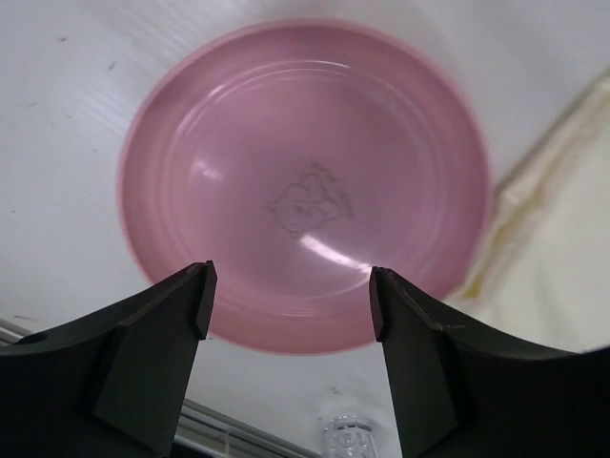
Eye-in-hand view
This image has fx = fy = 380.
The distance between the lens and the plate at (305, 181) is 22 cm.
